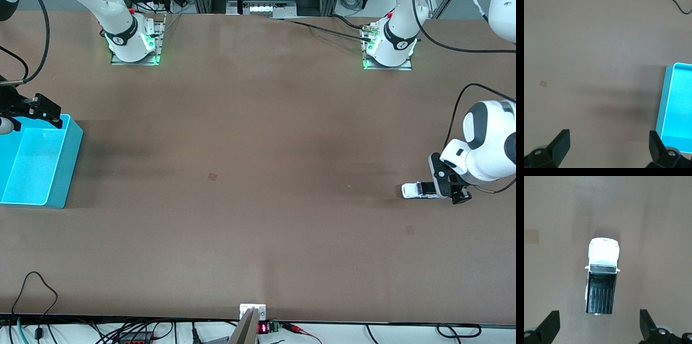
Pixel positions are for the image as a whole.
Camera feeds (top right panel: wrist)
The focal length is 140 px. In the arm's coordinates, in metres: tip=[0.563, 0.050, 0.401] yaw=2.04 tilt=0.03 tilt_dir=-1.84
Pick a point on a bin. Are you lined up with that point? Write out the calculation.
Bin: pixel (664, 104)
Going straight down, the gripper lands at: (618, 89)
Offset right in the image: about 0.174 m
Offset up in the image: about -0.053 m
Image right, in the arm's axes = (cos(yaw), sin(yaw)) = (cos(2.04), sin(2.04)) = (-0.452, 0.892)
Image up, in the arm's axes = (-sin(yaw), cos(yaw)) = (-0.892, -0.452)
Move = offset right * image right + offset up * image up = 0.174 * (-0.452, 0.892) + (-0.053) * (-0.892, -0.452) = (-0.031, 0.179) m
New position = tip + move = (0.563, 0.050) + (-0.031, 0.179) = (0.532, 0.229) m
Distance to move = sqrt((-0.031)^2 + 0.179^2) = 0.182 m
Lined up (within 0.02 m)? 0.182 >= 0.02, so no
